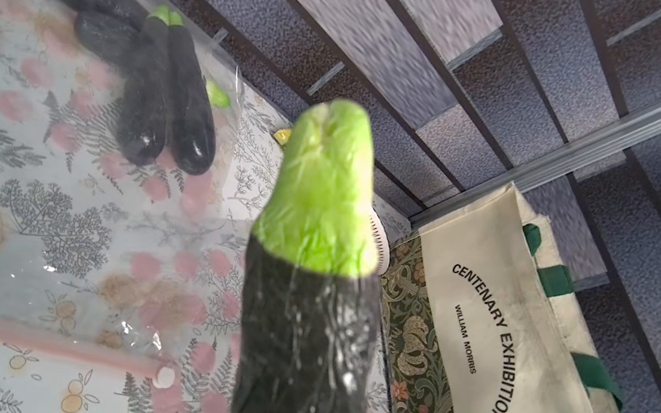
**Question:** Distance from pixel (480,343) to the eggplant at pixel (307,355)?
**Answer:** 46.5 cm

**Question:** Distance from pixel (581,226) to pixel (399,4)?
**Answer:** 45.8 cm

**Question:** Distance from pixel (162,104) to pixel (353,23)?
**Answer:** 30.2 cm

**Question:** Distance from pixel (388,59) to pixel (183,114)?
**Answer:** 33.3 cm

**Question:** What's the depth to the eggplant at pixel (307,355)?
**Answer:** 6.7 cm

